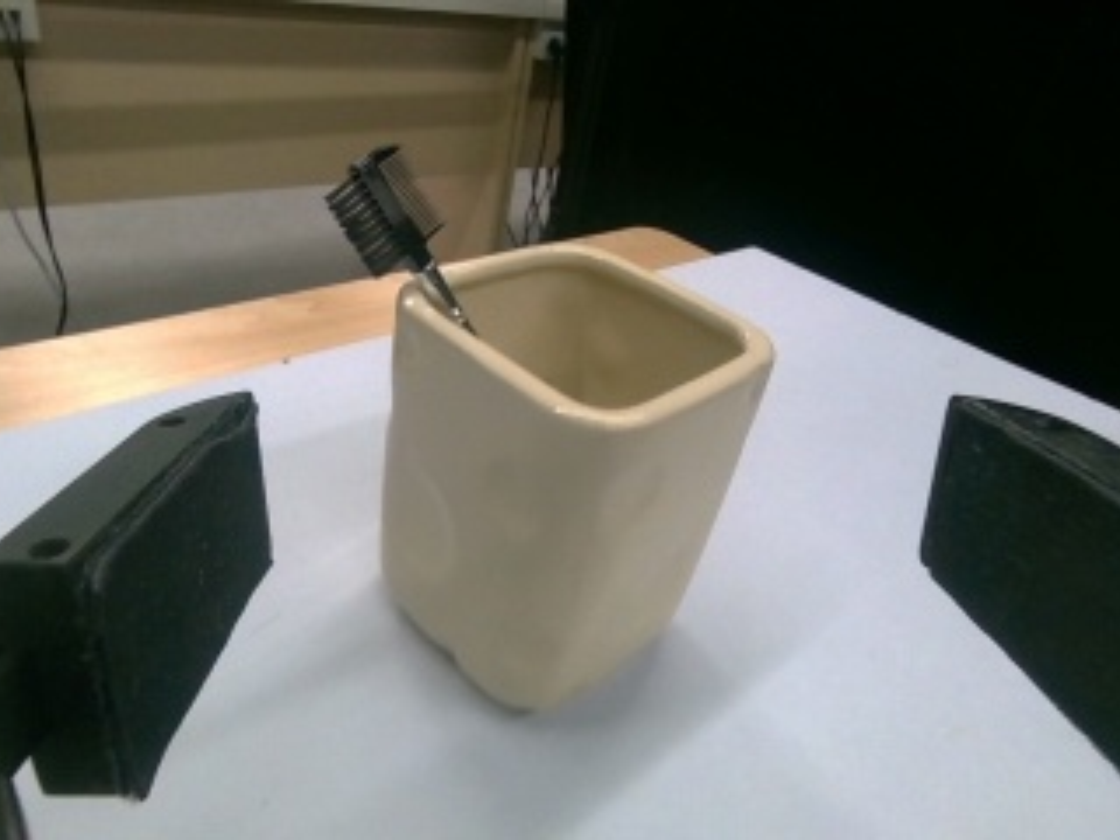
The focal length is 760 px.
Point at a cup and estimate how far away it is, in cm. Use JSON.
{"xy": [565, 463], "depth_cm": 16.7}
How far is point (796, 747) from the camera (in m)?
0.229
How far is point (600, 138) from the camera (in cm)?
148.4
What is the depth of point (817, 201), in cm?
119.1
